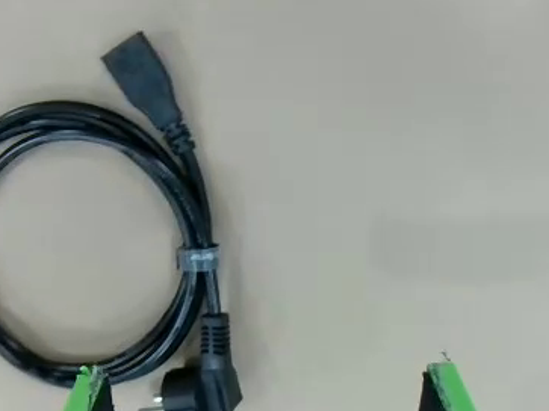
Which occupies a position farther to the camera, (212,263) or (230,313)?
(230,313)

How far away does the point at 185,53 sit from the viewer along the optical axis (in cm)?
25.5

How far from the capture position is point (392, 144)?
268 mm

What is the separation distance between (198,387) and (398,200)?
0.449 ft

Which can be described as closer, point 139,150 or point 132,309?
point 139,150

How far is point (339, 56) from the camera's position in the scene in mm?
258

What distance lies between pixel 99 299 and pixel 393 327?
0.519 feet

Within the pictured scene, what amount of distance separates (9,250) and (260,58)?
16.4 centimetres

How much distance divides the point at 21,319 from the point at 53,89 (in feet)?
0.413

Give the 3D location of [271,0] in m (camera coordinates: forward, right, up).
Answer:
(0.252, -0.001, 0.099)

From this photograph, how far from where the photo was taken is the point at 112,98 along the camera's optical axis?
257mm

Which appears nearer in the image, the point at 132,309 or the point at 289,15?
the point at 289,15

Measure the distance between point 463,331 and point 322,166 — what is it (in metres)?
0.123

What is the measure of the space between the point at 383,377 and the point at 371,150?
126 millimetres

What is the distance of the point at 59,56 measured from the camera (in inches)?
9.91

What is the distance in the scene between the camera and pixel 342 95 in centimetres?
26.2

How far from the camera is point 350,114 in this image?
0.866 ft

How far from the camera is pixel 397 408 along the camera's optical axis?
29.7 centimetres

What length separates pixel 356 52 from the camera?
258 mm

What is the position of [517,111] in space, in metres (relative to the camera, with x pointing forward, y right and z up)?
(0.267, 0.128, 0.051)

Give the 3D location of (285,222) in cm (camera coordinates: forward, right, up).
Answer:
(27.3, 0.5, -0.9)
